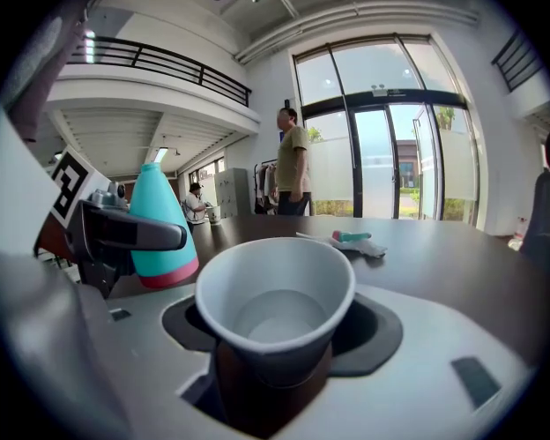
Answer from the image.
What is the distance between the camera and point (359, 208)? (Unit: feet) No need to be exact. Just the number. 7
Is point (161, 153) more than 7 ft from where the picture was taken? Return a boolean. True
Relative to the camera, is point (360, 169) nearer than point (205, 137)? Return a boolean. True
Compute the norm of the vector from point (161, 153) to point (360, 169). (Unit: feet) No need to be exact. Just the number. 15
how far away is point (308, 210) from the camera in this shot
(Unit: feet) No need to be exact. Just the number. 9
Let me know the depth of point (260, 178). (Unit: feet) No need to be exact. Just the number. 8
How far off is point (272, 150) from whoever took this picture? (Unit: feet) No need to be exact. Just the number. 9
